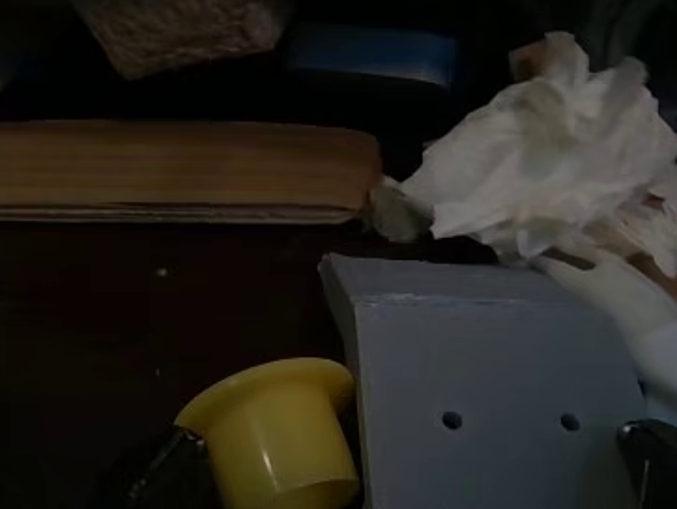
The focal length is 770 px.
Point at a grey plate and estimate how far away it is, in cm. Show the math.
Position in the image: (487, 427)
Edge pixels: (360, 436), (641, 394)
Span in the image = sqrt((641 - 360)^2 + (436 - 394)^2) = 284 px
True span ≈ 4.5 cm
Distance from the camera = focal length * true span / span in the image = 770 * 4.5 / 284 = 12.2 cm
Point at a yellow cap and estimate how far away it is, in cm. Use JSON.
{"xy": [273, 446], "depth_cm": 11.0}
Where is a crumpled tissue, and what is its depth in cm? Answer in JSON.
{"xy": [554, 165], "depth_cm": 16.1}
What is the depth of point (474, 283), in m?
0.146
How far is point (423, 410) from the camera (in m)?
0.116
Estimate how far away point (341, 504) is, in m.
0.115
